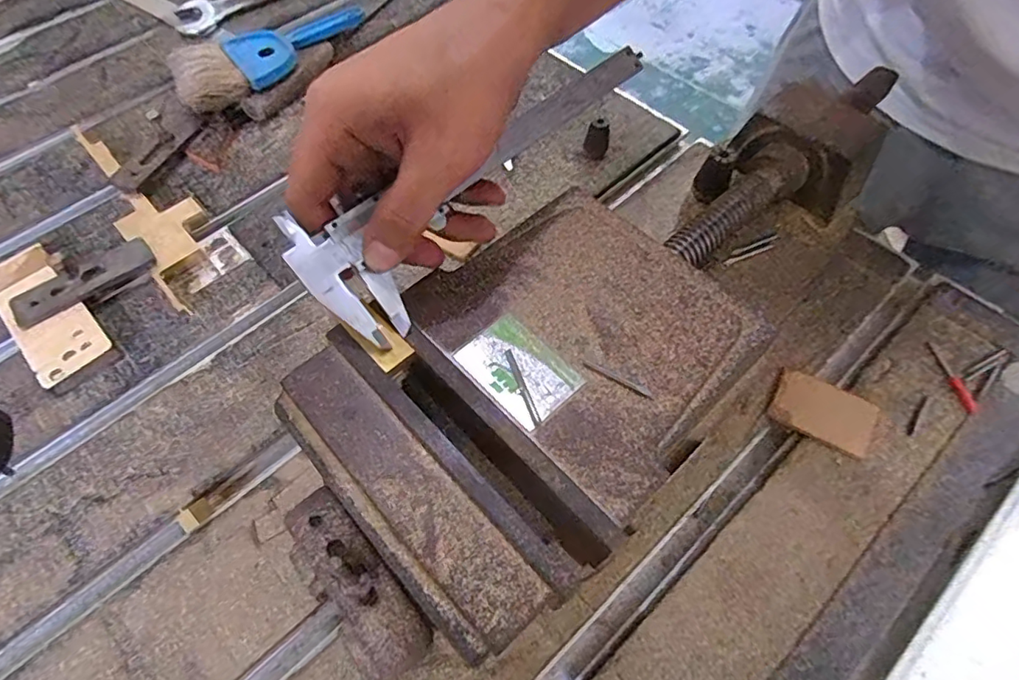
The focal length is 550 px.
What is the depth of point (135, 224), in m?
0.439
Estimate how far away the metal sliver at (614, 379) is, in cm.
23.7
